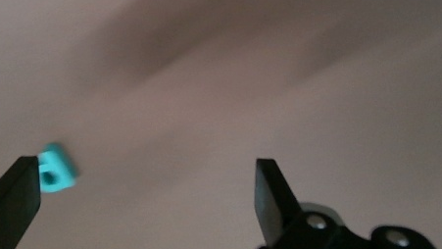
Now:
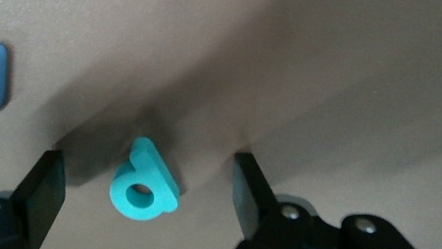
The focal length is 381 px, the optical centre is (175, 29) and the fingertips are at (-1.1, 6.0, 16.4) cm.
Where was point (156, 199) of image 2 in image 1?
[61, 179]
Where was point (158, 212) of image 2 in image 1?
[62, 187]
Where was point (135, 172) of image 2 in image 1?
[47, 164]
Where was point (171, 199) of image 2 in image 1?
[71, 179]
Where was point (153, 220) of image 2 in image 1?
[58, 192]
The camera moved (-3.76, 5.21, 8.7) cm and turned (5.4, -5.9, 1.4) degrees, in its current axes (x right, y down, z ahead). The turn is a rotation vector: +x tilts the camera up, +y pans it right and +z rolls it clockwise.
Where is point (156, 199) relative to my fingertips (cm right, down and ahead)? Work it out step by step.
Same point in image 1: (61, 179)
Lens distortion: small
With the camera's turn undone = (61, 179) rotated by (-5.4, 5.9, -1.4) degrees = (103, 220)
Shift in x = 103 - 156 = -53 px
Pixels from centre = 103 - 175 = -72 px
Depth = (focal length * move right - pixels from centre * move ahead) / shift = (381 * (-3.76) - (-72) * 8.7) / (-53) = (-1432.56 - (-626.4)) / (-53) = -806.16 / (-53) = 15.2 cm
Right of the camera = (x - centre x) * depth / focal length = (156 - 175) * 15.2 / 381 = -0.8 cm
Down from the camera = (y - centre y) * depth / focal length = (199 - 29) * 15.2 / 381 = 6.8 cm
Offset = (right, down, depth) - fingertips = (-0.8, 6.8, 15.2) - (-1.1, 6.0, 16.4) = (0.3, 0.8, -1.2) cm
If I closed now, would that point be between the fingertips? yes
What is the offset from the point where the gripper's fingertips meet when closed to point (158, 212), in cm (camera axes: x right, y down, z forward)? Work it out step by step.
Same point in image 1: (62, 187)
Lens distortion: small
With the camera's turn undone = (62, 187) rotated by (-5.4, 5.9, -1.4) degrees = (104, 229)
Shift in x = 104 - 158 = -54 px
Pixels from centre = 104 - 175 = -71 px
Depth = (focal length * move right - pixels from centre * move ahead) / shift = (381 * (-3.76) - (-71) * 8.7) / (-54) = (-1432.56 - (-617.7)) / (-54) = -814.86 / (-54) = 15.1 cm
Right of the camera = (x - centre x) * depth / focal length = (158 - 175) * 15.1 / 381 = -0.7 cm
Down from the camera = (y - centre y) * depth / focal length = (212 - 29) * 15.1 / 381 = 7.3 cm
Offset = (right, down, depth) - fingertips = (-0.7, 7.3, 15.1) - (-1.1, 6.0, 16.4) = (0.4, 1.3, -1.3) cm
If I closed now, would that point be between the fingertips? maybe
